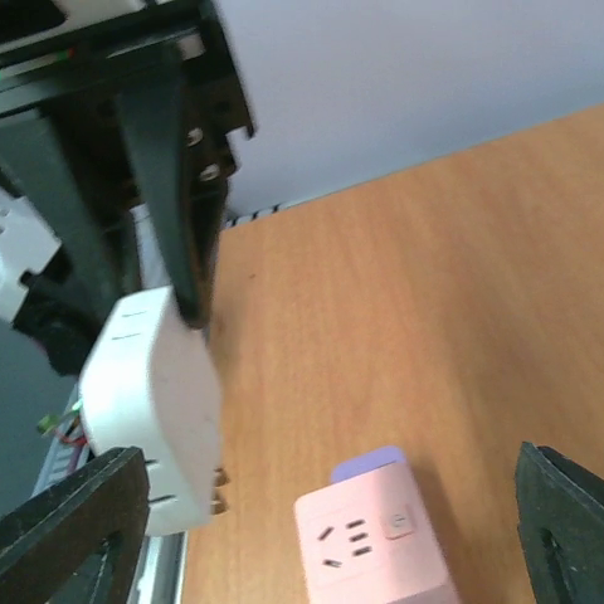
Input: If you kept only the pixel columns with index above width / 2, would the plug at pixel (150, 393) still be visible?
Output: no
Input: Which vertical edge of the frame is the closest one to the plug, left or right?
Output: left
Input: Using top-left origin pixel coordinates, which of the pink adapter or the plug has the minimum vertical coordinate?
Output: the plug
